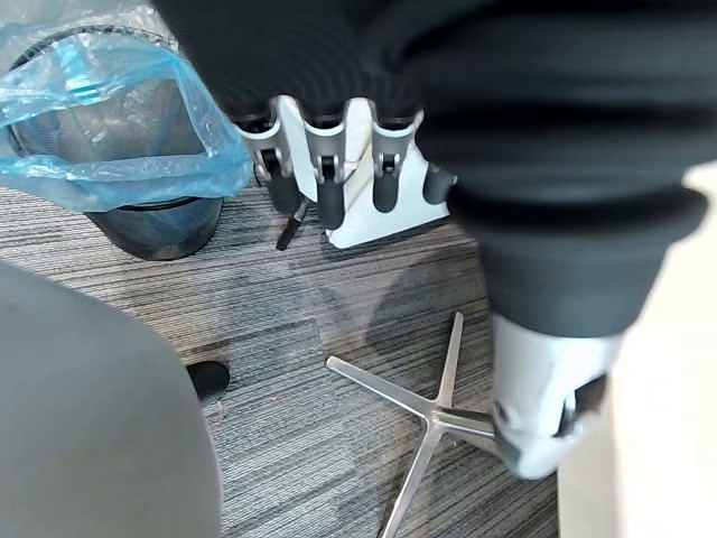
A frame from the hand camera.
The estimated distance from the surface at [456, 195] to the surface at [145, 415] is 16.7 centimetres.
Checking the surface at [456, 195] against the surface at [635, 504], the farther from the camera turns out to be the surface at [635, 504].
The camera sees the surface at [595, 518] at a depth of 12.9 centimetres.
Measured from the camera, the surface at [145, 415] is 15.4 centimetres away.
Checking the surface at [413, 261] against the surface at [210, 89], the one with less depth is the surface at [210, 89].
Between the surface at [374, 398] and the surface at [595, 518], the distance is 55.4 centimetres.
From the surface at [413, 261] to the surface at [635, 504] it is 67.1 centimetres.
